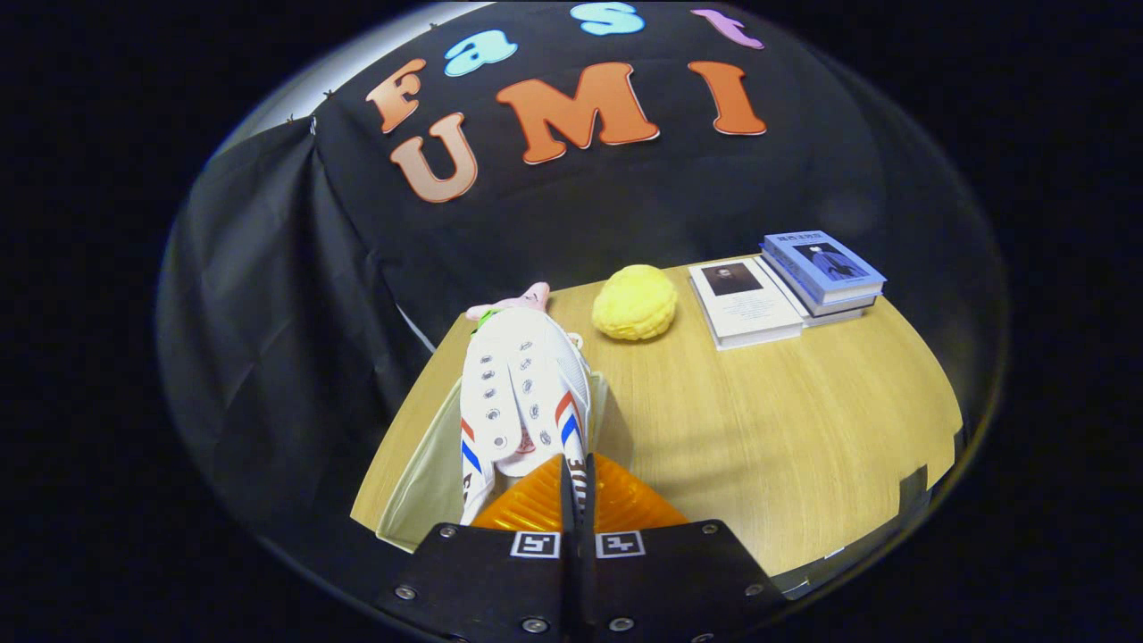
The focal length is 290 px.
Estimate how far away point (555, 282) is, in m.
0.885
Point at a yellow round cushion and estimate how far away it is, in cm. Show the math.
Location: (632, 309)
Endpoints: (598, 295), (674, 309)
Span in pixels = sqrt((674 - 598)^2 + (309 - 295)^2) = 77 px
Physical span ≈ 13.7 cm
Distance = focal length * physical span / span in pixels = 290 * 13.7 / 77 = 51.6 cm
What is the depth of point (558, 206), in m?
0.720
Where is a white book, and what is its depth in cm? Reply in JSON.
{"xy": [752, 315], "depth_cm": 43.9}
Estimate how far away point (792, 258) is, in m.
0.425
